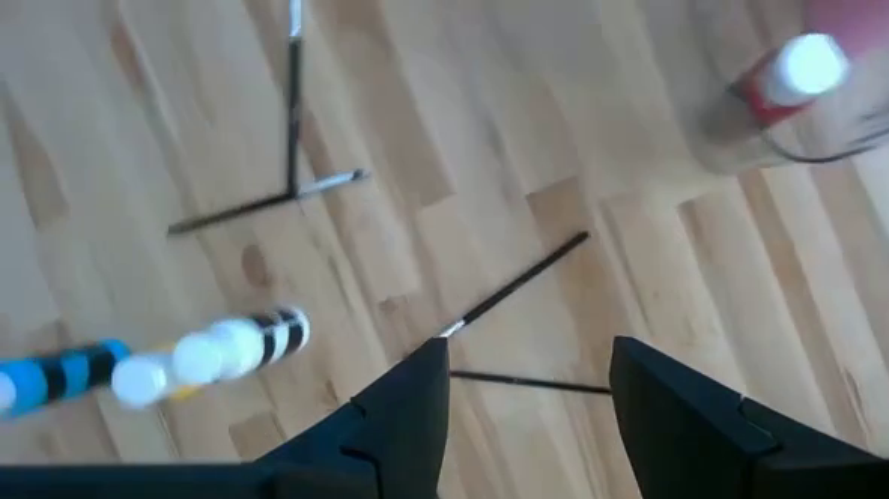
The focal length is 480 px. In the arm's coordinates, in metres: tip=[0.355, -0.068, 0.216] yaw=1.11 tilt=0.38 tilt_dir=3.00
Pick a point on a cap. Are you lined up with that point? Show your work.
Cap: pixel (142, 382)
Spot straight below the gripper: (545, 301)
Gap right in the picture ≈ -0.210 m
Gap up in the picture ≈ -0.040 m
Picture right, in the arm's axes = (cos(yaw), sin(yaw)) = (cos(1.11), sin(1.11)) = (0.445, 0.896)
Picture up, in the arm's axes = (-sin(yaw), cos(yaw)) = (-0.896, 0.445)
Move = gap right × picture right + gap up × picture up = -0.210 × (0.445, 0.896) + (-0.040) × (-0.896, 0.445) = (-0.058, -0.206) m
New position = tip + move = (0.355, -0.068) + (-0.058, -0.206) = (0.297, -0.274) m
Length of the move = √((-0.058)² + (-0.206)²) = 0.214 m
Lined up (within 0.02 m)? 0.214 ≥ 0.02, so no
